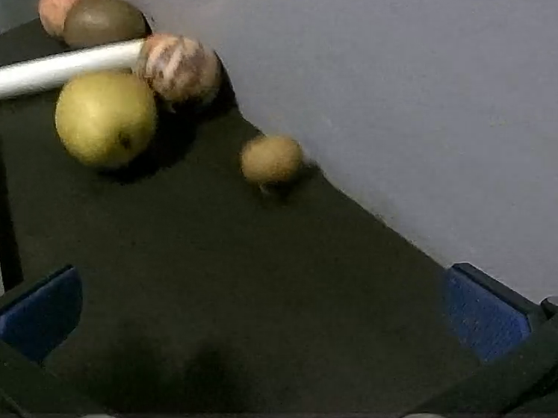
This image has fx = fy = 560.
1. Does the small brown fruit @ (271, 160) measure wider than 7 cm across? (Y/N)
N.
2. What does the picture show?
Several round, fruit-like objects and a white rod lie on a dark surface beside a grey wall, with two blue gripper fingers at the lower edges.
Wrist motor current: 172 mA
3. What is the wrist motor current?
The wrist motor current is 172 mA.
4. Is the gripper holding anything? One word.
No
